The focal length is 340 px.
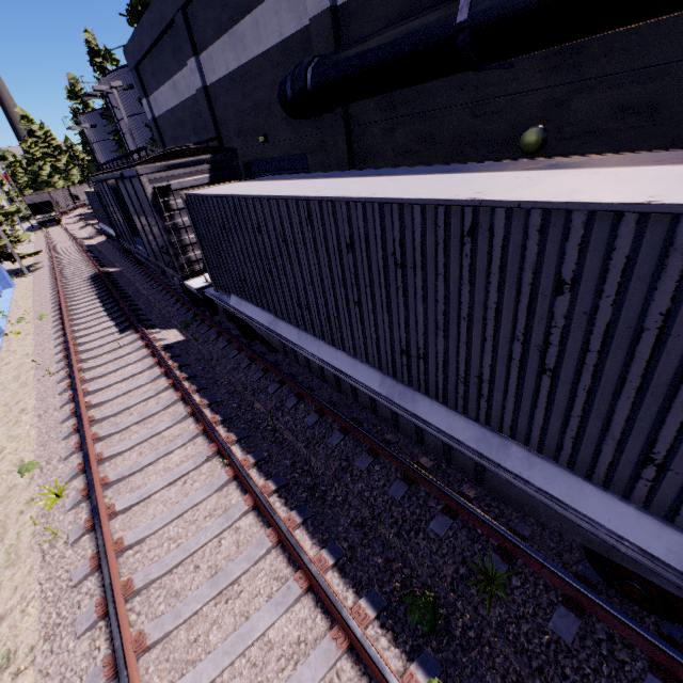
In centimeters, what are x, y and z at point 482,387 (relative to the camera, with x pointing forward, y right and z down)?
(364, 151, 49)

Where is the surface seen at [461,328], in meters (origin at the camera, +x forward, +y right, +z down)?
(3.52, 1.24, -0.14)

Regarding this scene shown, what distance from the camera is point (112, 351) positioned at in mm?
10922

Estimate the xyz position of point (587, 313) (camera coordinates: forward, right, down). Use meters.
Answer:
(2.57, 1.85, -0.21)

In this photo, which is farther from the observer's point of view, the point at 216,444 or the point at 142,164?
the point at 142,164

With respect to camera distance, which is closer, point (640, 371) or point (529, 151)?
point (640, 371)

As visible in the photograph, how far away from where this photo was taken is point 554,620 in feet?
12.0

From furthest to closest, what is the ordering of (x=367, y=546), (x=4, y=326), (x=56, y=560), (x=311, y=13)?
(x=4, y=326) > (x=311, y=13) > (x=56, y=560) > (x=367, y=546)

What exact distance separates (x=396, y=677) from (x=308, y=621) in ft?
3.63

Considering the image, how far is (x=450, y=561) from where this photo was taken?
14.3ft

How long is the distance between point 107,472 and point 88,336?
790 centimetres

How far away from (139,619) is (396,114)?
34.9ft

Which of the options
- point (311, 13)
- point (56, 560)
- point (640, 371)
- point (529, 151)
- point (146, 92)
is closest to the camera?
point (640, 371)

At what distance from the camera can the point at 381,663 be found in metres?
3.37

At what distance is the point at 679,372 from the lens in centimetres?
228

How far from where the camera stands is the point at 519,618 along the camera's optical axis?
3775 mm

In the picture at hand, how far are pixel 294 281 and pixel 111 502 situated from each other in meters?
4.91

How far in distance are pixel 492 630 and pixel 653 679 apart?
1370mm

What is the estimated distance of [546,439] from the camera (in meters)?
3.33

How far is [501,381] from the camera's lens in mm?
3457

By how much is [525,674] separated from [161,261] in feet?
45.5

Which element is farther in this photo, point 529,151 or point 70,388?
point 70,388

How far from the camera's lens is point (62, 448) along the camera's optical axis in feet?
23.9
